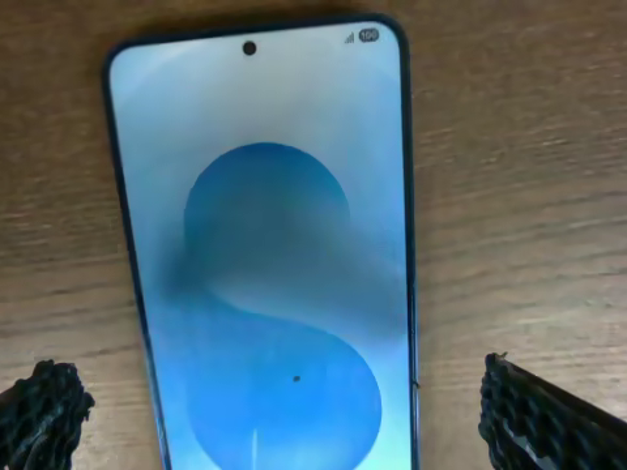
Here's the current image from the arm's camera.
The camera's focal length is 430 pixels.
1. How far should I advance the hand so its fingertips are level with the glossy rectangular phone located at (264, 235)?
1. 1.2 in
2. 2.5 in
1
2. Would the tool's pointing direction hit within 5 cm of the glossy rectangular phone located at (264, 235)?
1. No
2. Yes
2
